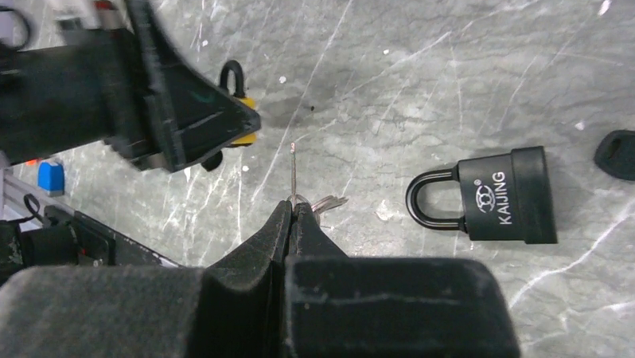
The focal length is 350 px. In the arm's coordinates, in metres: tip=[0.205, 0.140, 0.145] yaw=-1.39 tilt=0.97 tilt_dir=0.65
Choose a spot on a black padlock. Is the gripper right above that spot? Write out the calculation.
Black padlock: pixel (508, 206)
Spot straight below the gripper: (401, 182)
Gap right in the picture ≈ 0.073 m
Gap up in the picture ≈ -0.008 m
Picture right, in the arm's axes = (cos(yaw), sin(yaw)) = (cos(-1.39), sin(-1.39)) = (0.180, -0.984)
Picture up, in the arm's axes = (-sin(yaw), cos(yaw)) = (0.984, 0.180)
Move = gap right × picture right + gap up × picture up = 0.073 × (0.180, -0.984) + (-0.008) × (0.984, 0.180) = (0.005, -0.073) m
Target = tip + move = (0.205, 0.140) + (0.005, -0.073) = (0.210, 0.067) m
Distance to move = √(0.005² + (-0.073)²) = 0.073 m
Lined up (within 0.02 m)? 0.073 ≥ 0.02, so no
